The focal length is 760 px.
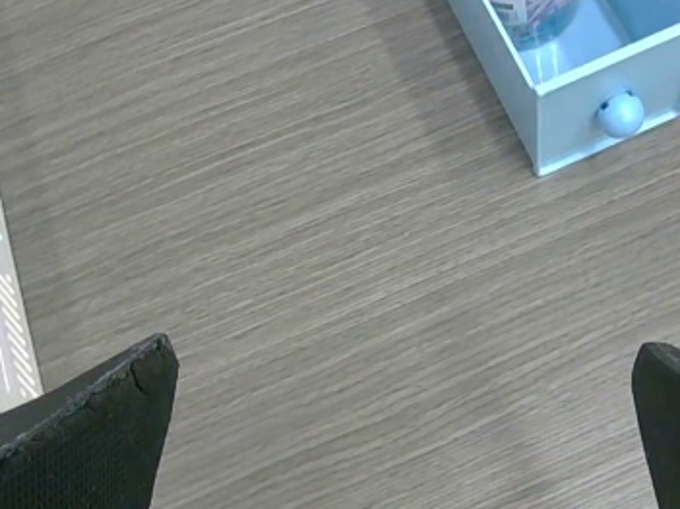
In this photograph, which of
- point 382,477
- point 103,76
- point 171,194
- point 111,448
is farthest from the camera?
point 103,76

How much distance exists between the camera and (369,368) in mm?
324

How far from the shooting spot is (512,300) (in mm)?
322

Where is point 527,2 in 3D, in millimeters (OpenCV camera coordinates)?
(81, -108, 320)

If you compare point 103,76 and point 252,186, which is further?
point 103,76

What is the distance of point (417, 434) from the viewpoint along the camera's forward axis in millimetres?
311

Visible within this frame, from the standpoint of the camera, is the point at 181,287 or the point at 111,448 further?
the point at 181,287

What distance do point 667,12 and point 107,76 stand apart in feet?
0.88

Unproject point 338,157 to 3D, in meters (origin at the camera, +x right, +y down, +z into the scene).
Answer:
(0.000, -0.045, 0.360)

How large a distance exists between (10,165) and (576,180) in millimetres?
272

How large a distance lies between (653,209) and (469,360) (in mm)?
106

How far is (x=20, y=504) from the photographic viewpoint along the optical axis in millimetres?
95

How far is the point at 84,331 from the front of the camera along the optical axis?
354 mm

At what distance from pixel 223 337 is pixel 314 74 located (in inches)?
5.34

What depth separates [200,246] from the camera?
358 millimetres

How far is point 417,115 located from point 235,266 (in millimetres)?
110

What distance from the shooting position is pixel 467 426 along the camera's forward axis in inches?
12.12

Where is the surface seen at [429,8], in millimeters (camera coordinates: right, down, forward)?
(45, -123, 379)

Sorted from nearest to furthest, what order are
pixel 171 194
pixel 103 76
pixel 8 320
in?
pixel 8 320, pixel 171 194, pixel 103 76

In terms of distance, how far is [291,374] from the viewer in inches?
12.97

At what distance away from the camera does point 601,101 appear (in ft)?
0.96

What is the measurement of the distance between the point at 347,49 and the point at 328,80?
19mm
